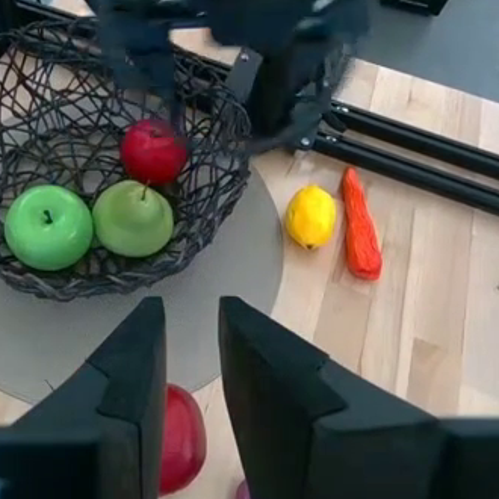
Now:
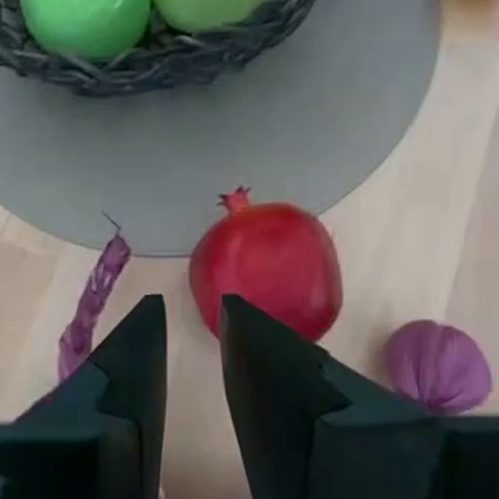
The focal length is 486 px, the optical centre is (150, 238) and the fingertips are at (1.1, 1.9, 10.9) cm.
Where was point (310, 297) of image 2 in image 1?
[183, 454]
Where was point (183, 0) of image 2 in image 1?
[115, 236]
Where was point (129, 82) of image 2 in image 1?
[75, 297]
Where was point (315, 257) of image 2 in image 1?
[187, 424]
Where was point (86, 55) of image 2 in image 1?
[46, 265]
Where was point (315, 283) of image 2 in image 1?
[186, 444]
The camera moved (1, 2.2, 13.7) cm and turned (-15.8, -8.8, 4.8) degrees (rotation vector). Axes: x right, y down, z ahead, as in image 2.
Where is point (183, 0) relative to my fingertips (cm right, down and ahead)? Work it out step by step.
In image 1: (115, 236)
Lens distortion: small
Without the rotation = (115, 236) rotated by (15.8, 8.8, -4.8) degrees = (184, 98)
Parallax in y = 98 - 0 = 98 px
Pixels from centre = 98 - 238 = -140 px
Depth = (focal length * move down - pixels from centre * move ahead) / parallax = (486 * 2.2 - (-140) * 13.7) / 98 = (1069.2 - (-1918)) / 98 = 2987.2 / 98 = 30.5 cm
Right of the camera = (x - centre x) * depth / focal length = (183 - 150) * 30.5 / 486 = 2.1 cm
Down from the camera = (y - centre y) * depth / focal length = (0 - 238) * 30.5 / 486 = -14.9 cm
Offset = (right, down, depth) - fingertips = (2.1, -14.9, 30.5) - (1.1, 1.9, 10.9) = (1.0, -16.8, 19.6) cm
Between the fingers? no
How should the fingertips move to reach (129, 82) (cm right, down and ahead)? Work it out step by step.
In image 1: (75, 297)
Lens distortion: small
Without the rotation = (75, 297) rotated by (15.8, 8.8, -4.8) degrees = (150, 165)
Parallax in y = 165 - 82 = 83 px
Pixels from centre = 165 - 238 = -73 px
Depth = (focal length * move down - pixels from centre * move ahead) / parallax = (486 * 2.2 - (-73) * 13.7) / 83 = (1069.2 - (-1000.1)) / 83 = 2069.3 / 83 = 24.9 cm
Right of the camera = (x - centre x) * depth / focal length = (129 - 150) * 24.9 / 486 = -1.1 cm
Down from the camera = (y - centre y) * depth / focal length = (82 - 238) * 24.9 / 486 = -8.0 cm
Offset = (right, down, depth) - fingertips = (-1.1, -8.0, 24.9) - (1.1, 1.9, 10.9) = (-2.2, -9.9, 14.0) cm
Between the fingers? no
